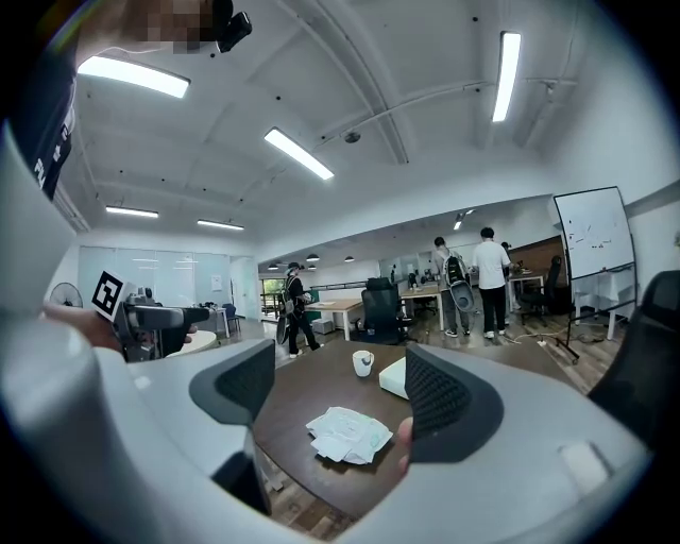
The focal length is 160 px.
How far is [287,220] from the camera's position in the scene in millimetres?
4798

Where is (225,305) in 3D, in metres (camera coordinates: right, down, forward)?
(-3.501, 1.206, 4.287)

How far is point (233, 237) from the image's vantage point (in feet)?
16.48

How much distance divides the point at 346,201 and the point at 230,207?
356.4cm

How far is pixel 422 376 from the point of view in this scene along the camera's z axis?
6.9cm

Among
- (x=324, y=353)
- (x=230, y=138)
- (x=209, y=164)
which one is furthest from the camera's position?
(x=209, y=164)

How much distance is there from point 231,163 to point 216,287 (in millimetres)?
3697

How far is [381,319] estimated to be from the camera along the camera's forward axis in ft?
6.95

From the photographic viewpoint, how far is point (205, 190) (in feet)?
10.39

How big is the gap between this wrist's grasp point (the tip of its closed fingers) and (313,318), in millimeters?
4175

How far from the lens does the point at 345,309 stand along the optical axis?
8.124ft

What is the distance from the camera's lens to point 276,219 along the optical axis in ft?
16.74

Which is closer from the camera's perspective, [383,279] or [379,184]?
[383,279]

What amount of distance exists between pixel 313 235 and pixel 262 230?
8.435 feet

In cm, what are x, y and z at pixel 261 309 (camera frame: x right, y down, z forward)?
(-282.4, 158.0, 542.6)

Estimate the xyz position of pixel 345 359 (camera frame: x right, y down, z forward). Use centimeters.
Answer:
(3.5, 50.5, 79.8)

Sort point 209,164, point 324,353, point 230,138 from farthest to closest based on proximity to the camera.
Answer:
point 209,164, point 230,138, point 324,353

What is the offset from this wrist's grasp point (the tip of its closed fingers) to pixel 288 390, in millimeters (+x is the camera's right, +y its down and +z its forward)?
(-202, 457, 441)

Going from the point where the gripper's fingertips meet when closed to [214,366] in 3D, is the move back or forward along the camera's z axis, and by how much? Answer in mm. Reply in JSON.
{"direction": "back", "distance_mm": 60}

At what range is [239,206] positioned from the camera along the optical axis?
167.21 inches

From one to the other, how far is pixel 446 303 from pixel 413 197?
2.10 metres

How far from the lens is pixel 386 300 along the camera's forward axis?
85.31 inches

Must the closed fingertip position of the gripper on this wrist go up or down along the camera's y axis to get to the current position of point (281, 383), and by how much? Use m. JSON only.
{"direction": "down", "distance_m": 0.466}

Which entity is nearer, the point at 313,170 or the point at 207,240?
the point at 313,170

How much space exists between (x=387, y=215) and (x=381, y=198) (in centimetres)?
41.6

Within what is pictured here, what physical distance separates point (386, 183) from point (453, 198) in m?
1.40
